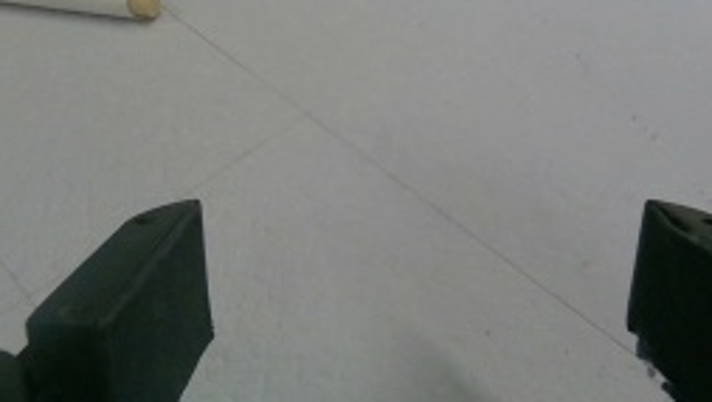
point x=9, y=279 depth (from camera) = 0.15 m
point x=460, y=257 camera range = 0.16 m
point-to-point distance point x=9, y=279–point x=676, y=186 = 0.18 m
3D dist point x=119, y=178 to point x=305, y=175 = 0.05 m
